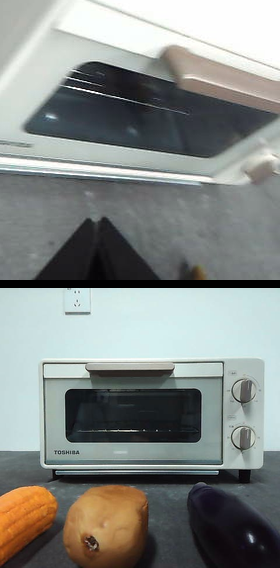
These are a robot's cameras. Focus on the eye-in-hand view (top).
Please report the distance between the lens and the spot at pixel (261,217). Measure in centimeters. Digits only.
=> 60
the depth at the spot at pixel (218,66)? Measure in centimeters. Digits only.
=> 29
Of the two, the spot at pixel (87,255) and the spot at pixel (61,199), which is closest to the camera?
=> spot at pixel (87,255)
